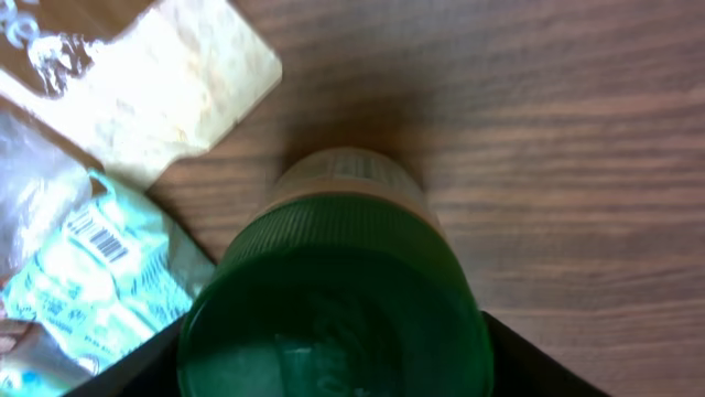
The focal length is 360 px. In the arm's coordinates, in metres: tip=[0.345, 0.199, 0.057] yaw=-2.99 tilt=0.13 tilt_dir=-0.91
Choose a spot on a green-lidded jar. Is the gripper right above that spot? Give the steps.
Green-lidded jar: pixel (334, 314)
Where the gripper would land: (358, 231)
Error right in the picture ≈ -0.002 m
Error up in the picture ≈ 0.023 m (as if seen from straight overhead; perspective puts the point's pixel below the landing spot)
Picture right, in the arm's axes = (cos(yaw), sin(yaw)) = (cos(-2.99), sin(-2.99)) = (-0.989, -0.151)
Picture up, in the arm's axes = (-sin(yaw), cos(yaw)) = (0.151, -0.989)
Move = error right × picture right + error up × picture up = -0.002 × (-0.989, -0.151) + 0.023 × (0.151, -0.989) = (0.005, -0.022) m
Goal = tip + move = (0.345, 0.199) + (0.005, -0.022) = (0.350, 0.177) m
Length of the move = √(0.005² + (-0.022)²) = 0.023 m
Lined up (within 0.02 m)? 0.023 ≥ 0.02, so no
